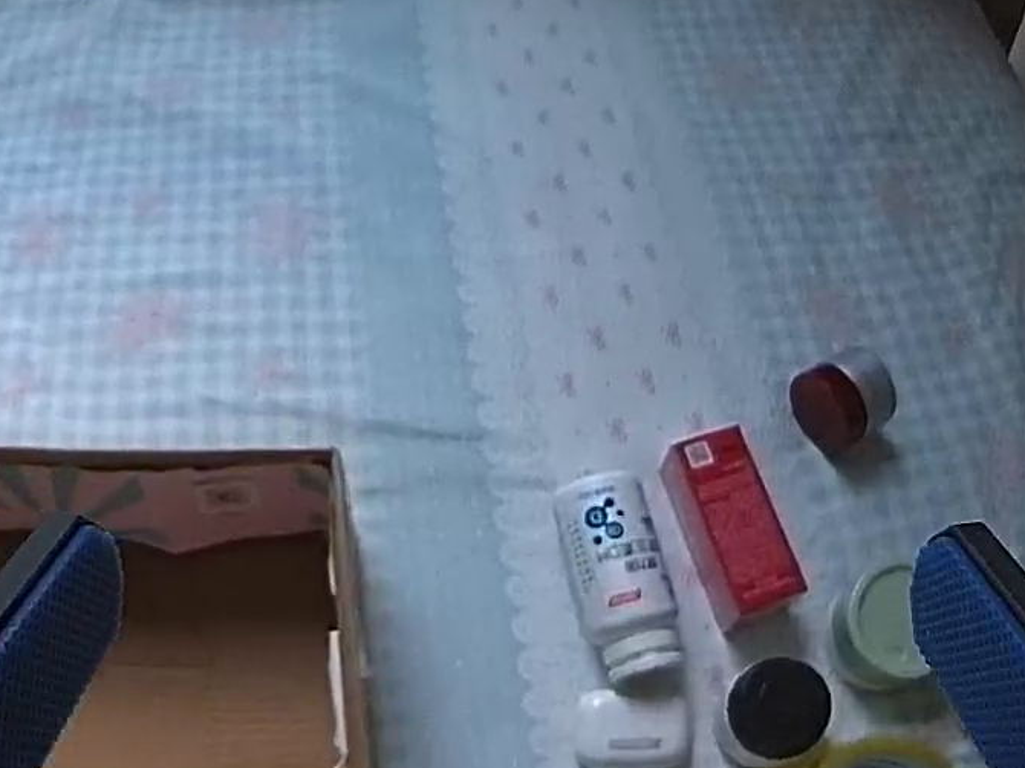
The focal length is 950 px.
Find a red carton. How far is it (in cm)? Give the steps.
Pixel: (732, 533)
Endpoints: (685, 543), (775, 508)
Span in pixels = √((775 − 685)² + (543 − 508)²) = 97 px
Real span ≈ 5.1 cm
Distance from the camera = focal length × real span / span in pixels = 950 × 5.1 / 97 = 49.9 cm
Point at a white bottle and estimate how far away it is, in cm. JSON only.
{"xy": [617, 574], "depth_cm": 45.2}
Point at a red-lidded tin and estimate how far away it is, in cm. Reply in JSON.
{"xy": [843, 398], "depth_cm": 51.3}
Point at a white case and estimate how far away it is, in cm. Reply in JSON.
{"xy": [632, 735], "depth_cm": 42.9}
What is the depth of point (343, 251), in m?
0.596
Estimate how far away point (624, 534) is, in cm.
46.3
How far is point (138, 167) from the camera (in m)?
0.622
